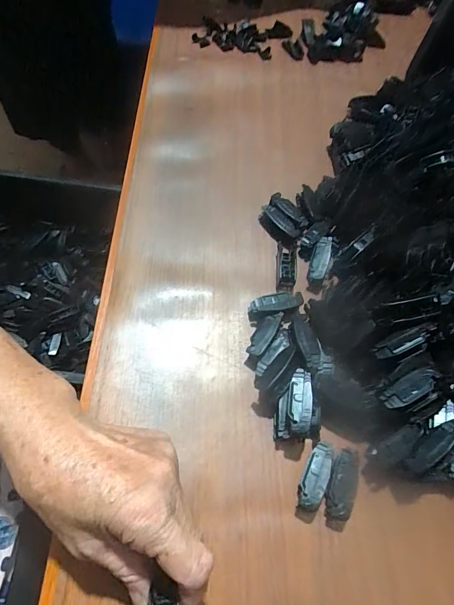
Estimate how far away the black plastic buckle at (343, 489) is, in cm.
27.2
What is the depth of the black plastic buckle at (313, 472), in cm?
27.2
